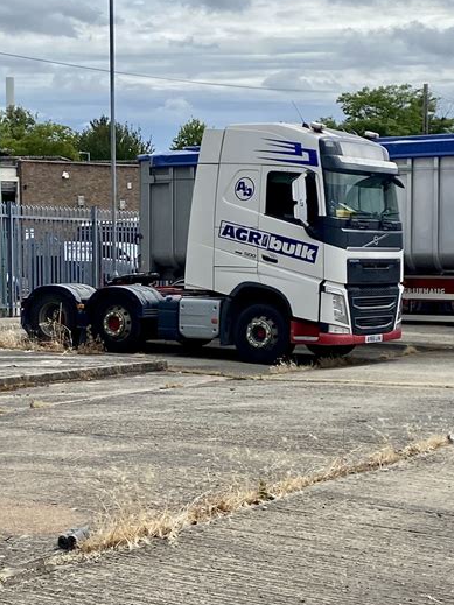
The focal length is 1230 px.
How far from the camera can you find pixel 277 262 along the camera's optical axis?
17562 mm

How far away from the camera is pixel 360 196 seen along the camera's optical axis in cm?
1771

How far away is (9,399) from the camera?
534 inches

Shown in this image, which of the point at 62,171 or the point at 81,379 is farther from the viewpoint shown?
the point at 62,171

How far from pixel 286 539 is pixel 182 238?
15.6 m

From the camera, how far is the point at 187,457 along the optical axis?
949cm

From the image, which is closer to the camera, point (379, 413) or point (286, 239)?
point (379, 413)

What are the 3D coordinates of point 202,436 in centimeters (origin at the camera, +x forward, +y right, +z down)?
(1053, -21, 115)

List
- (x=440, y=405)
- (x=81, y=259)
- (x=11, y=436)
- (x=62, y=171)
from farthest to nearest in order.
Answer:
(x=62, y=171) → (x=81, y=259) → (x=440, y=405) → (x=11, y=436)

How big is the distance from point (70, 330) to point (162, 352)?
4.94 ft

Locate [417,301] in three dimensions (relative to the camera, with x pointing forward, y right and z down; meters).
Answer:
(22.41, 3.45, -0.02)

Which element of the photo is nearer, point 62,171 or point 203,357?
point 203,357

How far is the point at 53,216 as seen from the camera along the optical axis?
27528 mm

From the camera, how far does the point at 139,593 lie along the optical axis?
5971 millimetres

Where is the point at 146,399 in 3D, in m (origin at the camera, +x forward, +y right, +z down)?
(13.38, -0.87, 1.05)

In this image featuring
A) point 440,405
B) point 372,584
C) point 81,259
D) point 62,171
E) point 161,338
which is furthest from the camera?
point 62,171

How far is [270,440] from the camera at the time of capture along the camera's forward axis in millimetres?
10341

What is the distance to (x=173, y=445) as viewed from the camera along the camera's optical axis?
10.0 meters

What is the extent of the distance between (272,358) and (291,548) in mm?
11060

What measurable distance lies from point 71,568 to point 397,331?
505 inches

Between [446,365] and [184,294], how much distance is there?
4047mm

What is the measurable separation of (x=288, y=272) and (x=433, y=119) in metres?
64.3

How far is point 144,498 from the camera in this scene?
7.95 m
